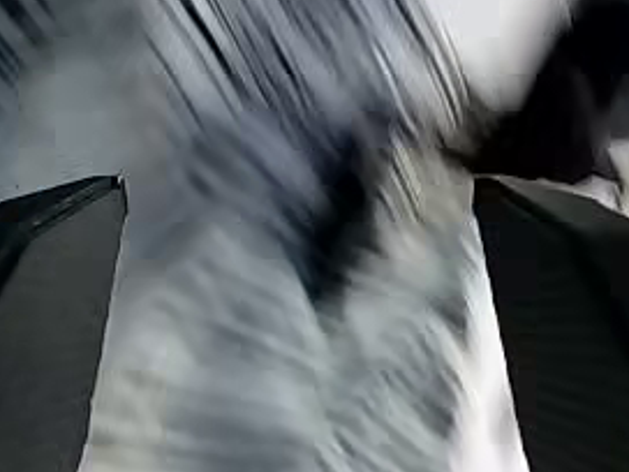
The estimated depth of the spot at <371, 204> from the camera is 10.7 in.
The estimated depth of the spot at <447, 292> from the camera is 13.6 in.
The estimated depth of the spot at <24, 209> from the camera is 3.1 in.
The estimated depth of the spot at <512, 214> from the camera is 3.5 in.
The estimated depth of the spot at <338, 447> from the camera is 11.3 in.
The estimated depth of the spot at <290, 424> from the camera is 10.0 in.
